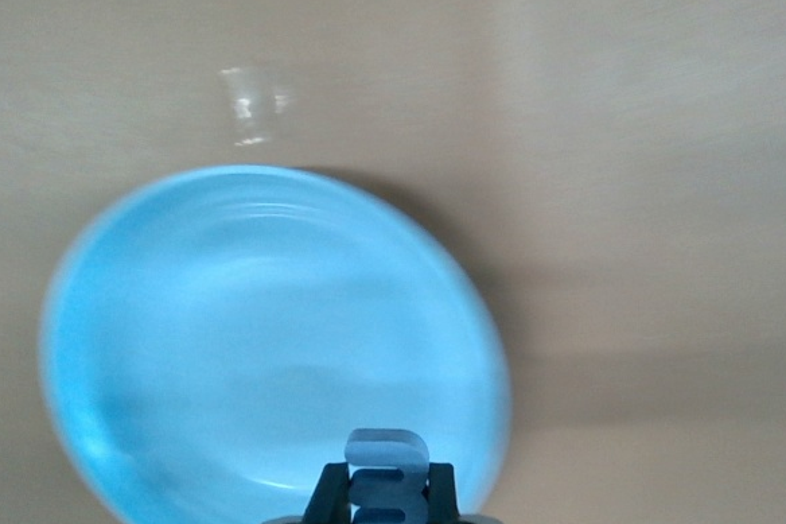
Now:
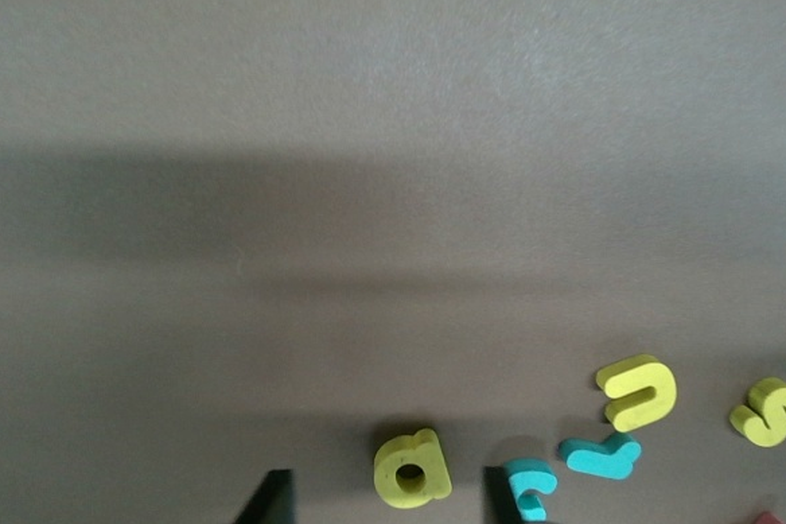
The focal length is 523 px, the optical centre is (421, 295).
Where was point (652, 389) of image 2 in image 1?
out of view
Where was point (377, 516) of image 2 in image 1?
out of view
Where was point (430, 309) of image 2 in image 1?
out of view
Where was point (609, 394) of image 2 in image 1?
out of view
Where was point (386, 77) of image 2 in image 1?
out of view
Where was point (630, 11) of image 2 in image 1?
out of view
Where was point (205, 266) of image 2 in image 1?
out of view
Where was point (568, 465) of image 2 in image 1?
out of view
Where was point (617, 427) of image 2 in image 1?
out of view
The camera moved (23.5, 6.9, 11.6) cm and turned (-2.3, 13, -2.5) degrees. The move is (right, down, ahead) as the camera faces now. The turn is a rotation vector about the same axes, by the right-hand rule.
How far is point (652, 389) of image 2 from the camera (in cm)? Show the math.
Match in image 1: out of view, so can't triangulate
Estimated depth ≈ 18.0 cm
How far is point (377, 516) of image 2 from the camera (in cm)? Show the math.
Match in image 1: out of view, so can't triangulate
Estimated depth ≈ 18.9 cm
